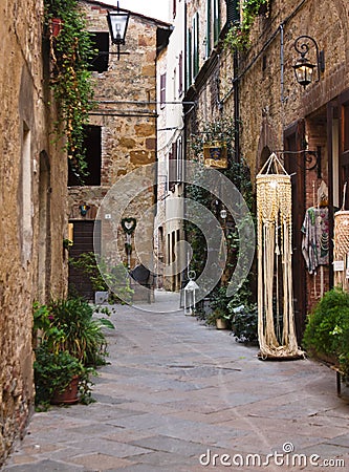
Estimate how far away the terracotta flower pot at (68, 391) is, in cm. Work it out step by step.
Edges: (51, 402), (78, 380)
Physical span ~ 28.8 cm
Apparent span = sqrt((78 - 51)**2 + (402 - 380)**2) = 35 px
Focal length ~ 750 px
Distance from the camera = focal length * physical span / apparent span = 750 * 28.8 / 35 = 617.1 cm
